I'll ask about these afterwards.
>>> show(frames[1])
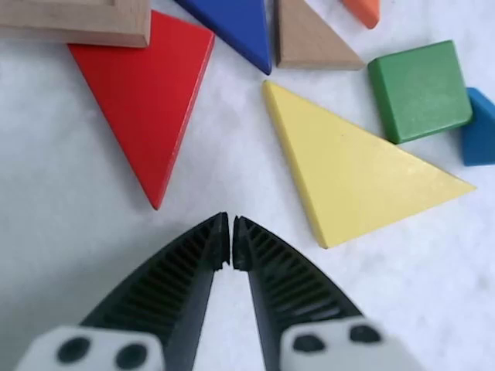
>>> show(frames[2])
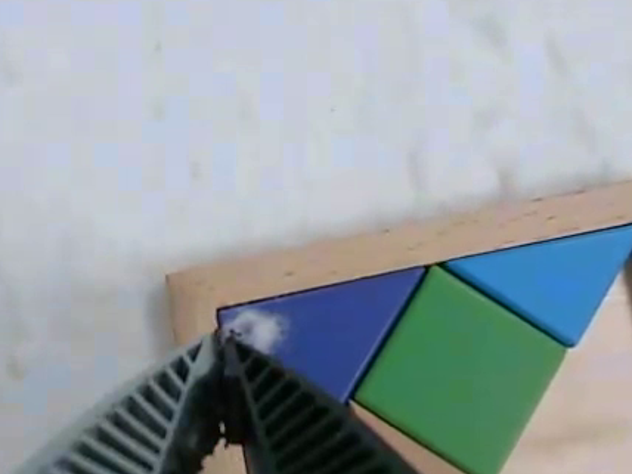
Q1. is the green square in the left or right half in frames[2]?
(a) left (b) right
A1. (b) right

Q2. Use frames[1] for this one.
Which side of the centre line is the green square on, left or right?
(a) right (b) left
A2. (a) right

